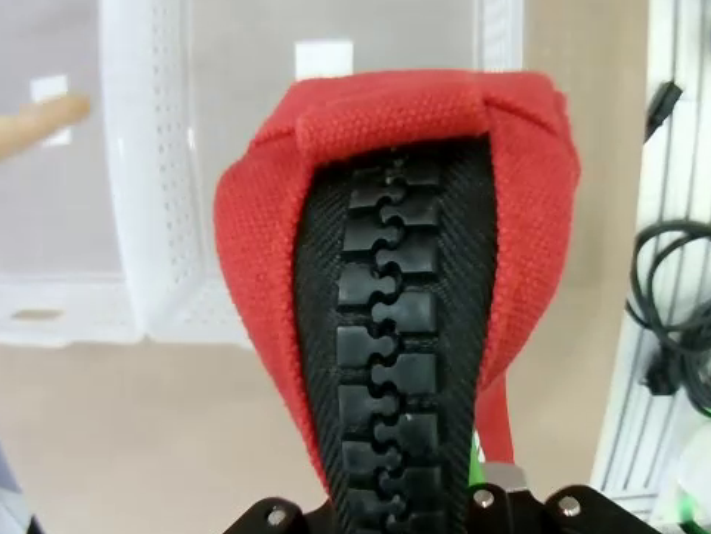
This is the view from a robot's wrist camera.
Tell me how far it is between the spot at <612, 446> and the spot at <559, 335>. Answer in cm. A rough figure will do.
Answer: 29 cm
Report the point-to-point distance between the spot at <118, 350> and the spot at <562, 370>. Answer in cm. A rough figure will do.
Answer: 35 cm
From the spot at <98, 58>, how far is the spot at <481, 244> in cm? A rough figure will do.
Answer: 35 cm
